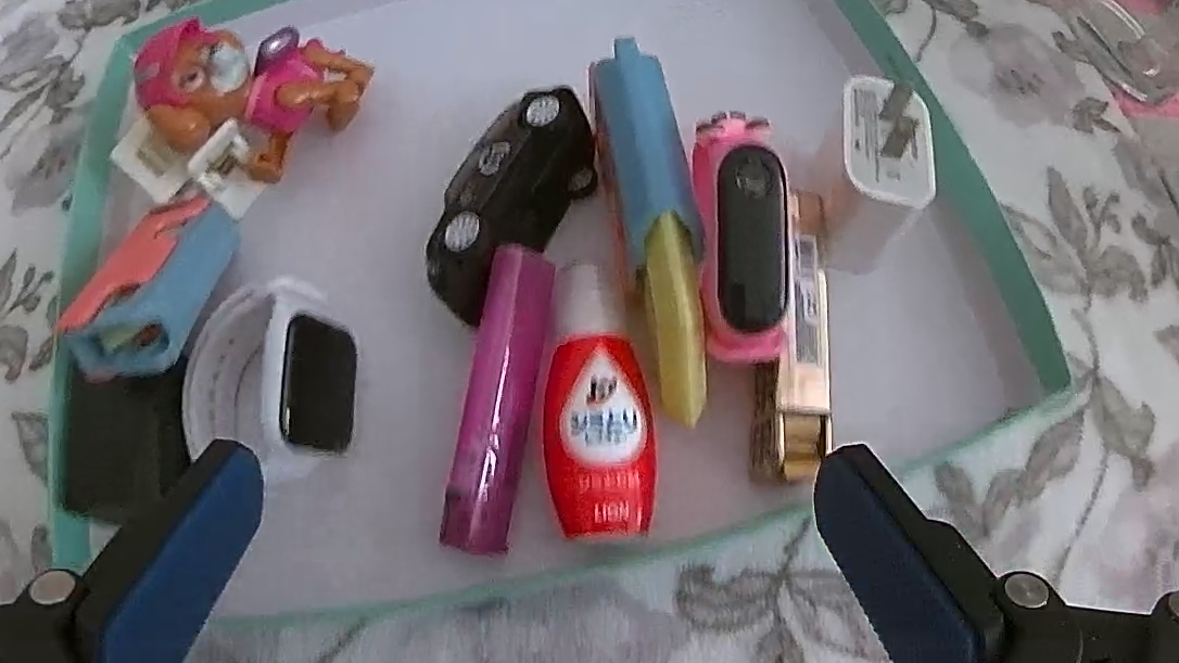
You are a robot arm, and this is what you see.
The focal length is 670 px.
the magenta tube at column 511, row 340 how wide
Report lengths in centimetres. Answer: ~1.8 cm.
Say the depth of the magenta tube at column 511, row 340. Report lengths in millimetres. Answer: ~172 mm.
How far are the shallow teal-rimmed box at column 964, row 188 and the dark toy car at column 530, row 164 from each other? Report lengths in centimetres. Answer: ~13.7 cm.
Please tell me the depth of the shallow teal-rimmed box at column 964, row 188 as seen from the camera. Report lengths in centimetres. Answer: ~17.9 cm.
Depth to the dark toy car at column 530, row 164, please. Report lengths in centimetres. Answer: ~18.6 cm.
